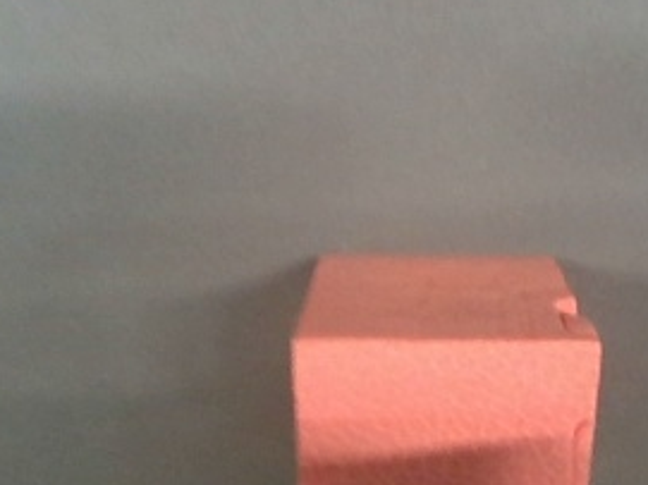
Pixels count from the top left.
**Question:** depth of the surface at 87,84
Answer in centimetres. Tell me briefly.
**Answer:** From where the picture was taken, the surface at 87,84 is about 22.9 cm away.

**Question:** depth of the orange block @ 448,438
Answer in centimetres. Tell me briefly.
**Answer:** From where the picture was taken, the orange block @ 448,438 is about 17.6 cm away.

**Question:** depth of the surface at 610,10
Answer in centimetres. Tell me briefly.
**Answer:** From where the picture was taken, the surface at 610,10 is about 21.4 cm away.

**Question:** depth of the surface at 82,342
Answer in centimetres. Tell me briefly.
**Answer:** From where the picture was taken, the surface at 82,342 is about 24.5 cm away.

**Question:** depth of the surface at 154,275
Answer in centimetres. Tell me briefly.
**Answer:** From where the picture was taken, the surface at 154,275 is about 23.9 cm away.

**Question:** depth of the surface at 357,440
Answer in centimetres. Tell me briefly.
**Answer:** From where the picture was taken, the surface at 357,440 is about 17.7 cm away.

